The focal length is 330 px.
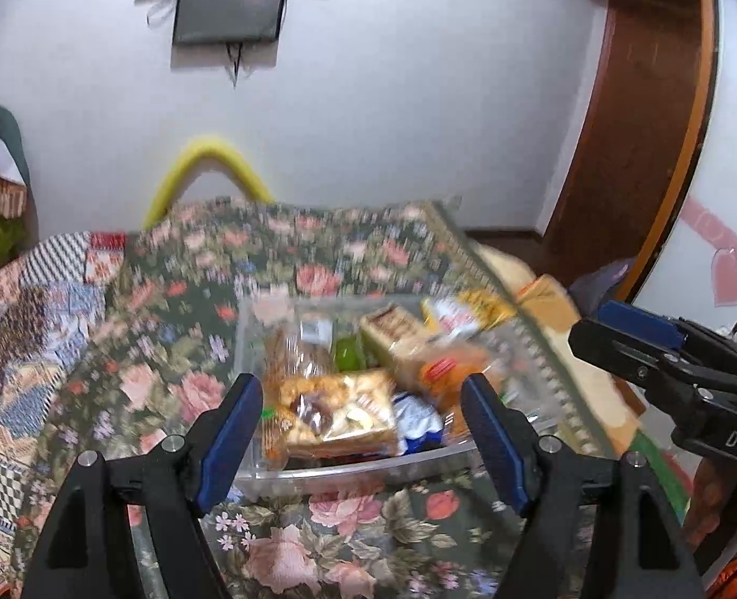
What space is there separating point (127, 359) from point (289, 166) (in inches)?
46.81

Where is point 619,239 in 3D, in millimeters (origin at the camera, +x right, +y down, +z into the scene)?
(1507, -347, 1507)

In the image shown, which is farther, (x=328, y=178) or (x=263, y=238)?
(x=328, y=178)

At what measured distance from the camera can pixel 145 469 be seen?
6.2 cm

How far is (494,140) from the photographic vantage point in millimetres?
1549

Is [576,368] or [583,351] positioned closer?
[583,351]

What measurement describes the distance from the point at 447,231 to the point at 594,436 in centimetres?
44.1

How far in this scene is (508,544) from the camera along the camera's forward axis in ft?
0.626

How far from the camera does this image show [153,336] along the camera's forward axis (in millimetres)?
292

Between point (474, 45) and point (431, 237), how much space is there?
1.290 metres

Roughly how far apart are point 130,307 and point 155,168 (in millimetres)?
1003

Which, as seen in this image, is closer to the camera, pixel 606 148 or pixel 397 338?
pixel 397 338

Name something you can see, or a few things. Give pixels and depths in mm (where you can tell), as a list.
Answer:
- bed (310, 544): 190 mm
- clear snack bin (257, 343)
- nut cake packet (334, 420): 184 mm

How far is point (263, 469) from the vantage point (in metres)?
0.174

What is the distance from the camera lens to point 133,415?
0.227 metres

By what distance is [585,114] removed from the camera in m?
1.513

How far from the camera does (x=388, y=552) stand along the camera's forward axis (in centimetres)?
18.8

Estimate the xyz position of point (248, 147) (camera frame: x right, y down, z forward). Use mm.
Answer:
(-481, -612, 1147)
